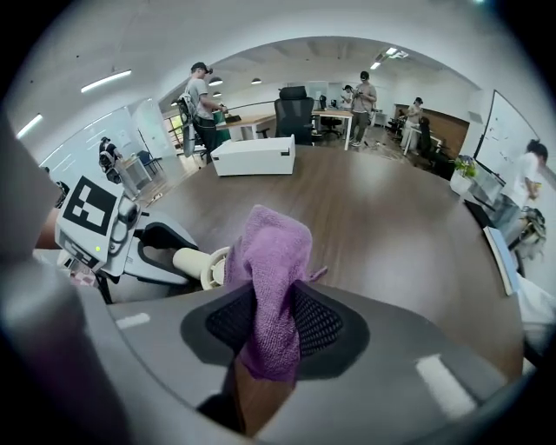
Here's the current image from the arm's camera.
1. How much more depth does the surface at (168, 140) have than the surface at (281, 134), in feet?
6.3
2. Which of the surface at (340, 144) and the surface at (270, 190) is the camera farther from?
surface at (340, 144)
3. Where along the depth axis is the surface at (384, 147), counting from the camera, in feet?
8.5
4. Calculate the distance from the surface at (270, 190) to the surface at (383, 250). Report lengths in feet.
0.9
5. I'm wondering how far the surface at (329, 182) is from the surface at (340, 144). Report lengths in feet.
10.3
